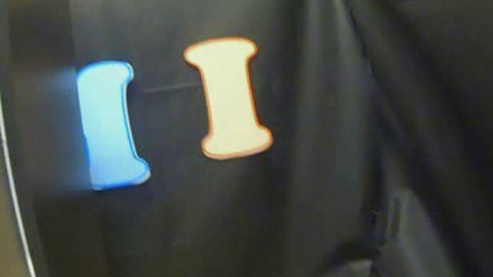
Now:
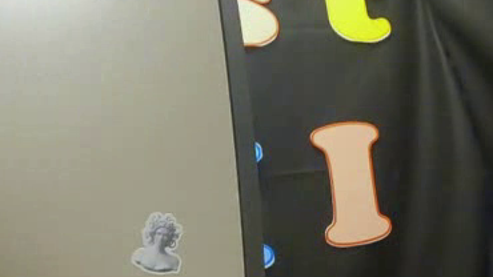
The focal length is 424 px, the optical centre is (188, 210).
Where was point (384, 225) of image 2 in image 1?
[264, 137]
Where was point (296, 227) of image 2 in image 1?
[171, 140]
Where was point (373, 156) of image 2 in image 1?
[251, 70]
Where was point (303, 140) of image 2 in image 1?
[175, 58]
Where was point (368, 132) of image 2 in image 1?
[245, 48]
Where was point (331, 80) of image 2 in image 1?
[208, 1]
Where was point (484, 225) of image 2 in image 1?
[373, 139]
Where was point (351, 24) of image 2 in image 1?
out of view
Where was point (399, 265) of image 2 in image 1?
[288, 177]
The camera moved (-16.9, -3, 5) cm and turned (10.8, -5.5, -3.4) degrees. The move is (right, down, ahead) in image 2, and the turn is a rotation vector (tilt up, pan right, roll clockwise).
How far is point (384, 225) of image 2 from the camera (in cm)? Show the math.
In image 1: (264, 137)
Lens distortion: too large to triangulate
Depth by eye ≈ 88.1 cm
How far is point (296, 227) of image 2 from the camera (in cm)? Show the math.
In image 1: (171, 140)
Lens distortion: too large to triangulate
Depth by eye ≈ 89.6 cm
